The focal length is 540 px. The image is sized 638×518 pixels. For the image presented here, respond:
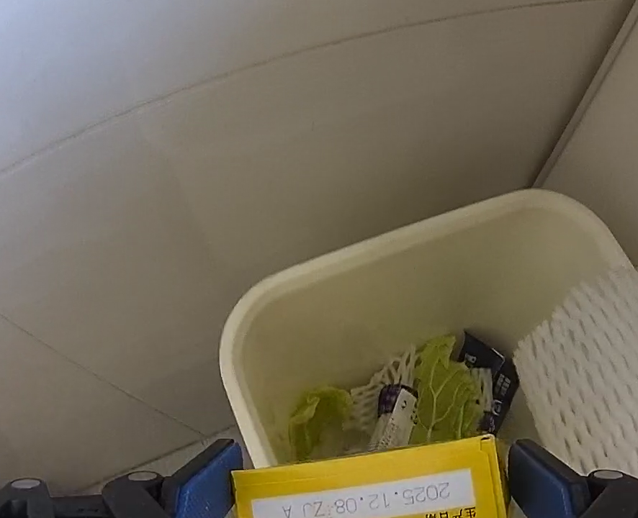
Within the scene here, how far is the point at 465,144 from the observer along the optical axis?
0.26 meters

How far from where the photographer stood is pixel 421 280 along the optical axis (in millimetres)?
274

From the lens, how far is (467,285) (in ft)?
0.98

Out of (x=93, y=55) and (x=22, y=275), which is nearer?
(x=93, y=55)

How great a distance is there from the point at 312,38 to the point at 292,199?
3.57 inches

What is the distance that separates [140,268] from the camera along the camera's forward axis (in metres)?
0.24

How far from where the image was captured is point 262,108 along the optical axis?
18.6 centimetres

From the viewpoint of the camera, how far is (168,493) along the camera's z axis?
102 millimetres

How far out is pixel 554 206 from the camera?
249mm

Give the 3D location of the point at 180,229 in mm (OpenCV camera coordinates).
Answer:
(-60, -13, 228)

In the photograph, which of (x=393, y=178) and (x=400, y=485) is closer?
(x=400, y=485)

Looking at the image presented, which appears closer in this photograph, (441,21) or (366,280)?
(441,21)

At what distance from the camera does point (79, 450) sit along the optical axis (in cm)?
41.3

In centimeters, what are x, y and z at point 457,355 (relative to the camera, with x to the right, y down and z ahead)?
(9.6, 6.6, 36.3)

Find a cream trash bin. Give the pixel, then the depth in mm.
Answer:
[423, 239], 243 mm

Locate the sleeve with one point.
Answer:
(618, 383)

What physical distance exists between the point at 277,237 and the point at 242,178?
0.183 feet

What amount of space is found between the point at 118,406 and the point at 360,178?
0.819 feet

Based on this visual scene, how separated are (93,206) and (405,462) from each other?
0.14m

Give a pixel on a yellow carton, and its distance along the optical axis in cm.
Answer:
(373, 500), 11.4 cm
